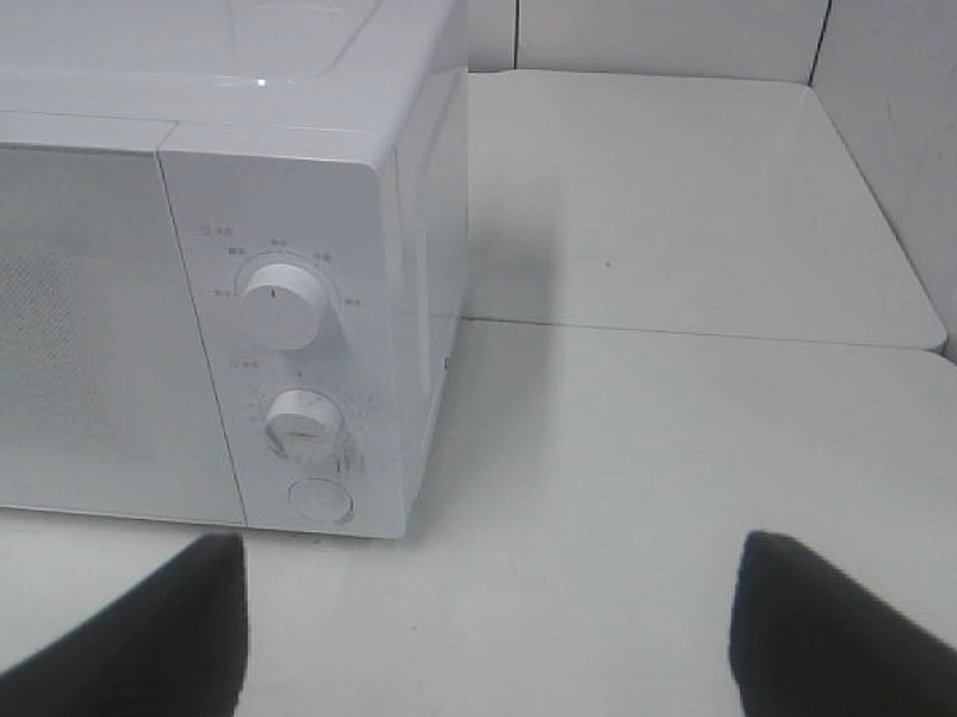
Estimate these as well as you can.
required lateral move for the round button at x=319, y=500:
left
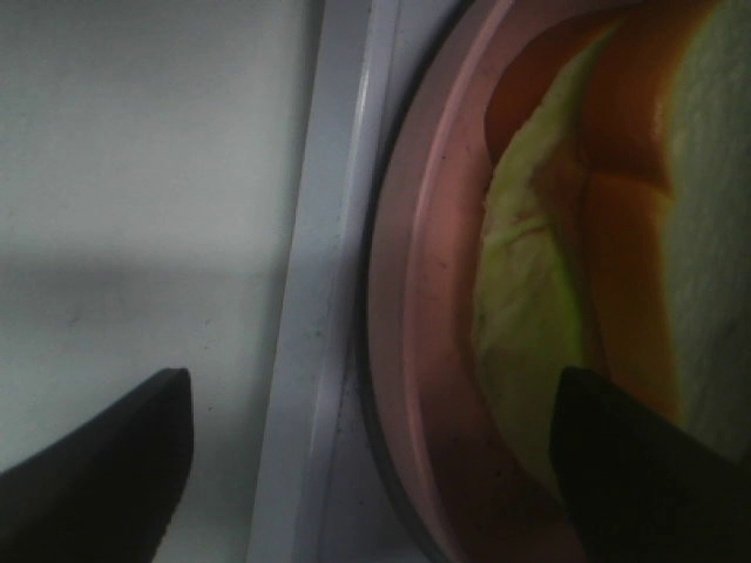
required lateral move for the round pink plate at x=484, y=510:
right
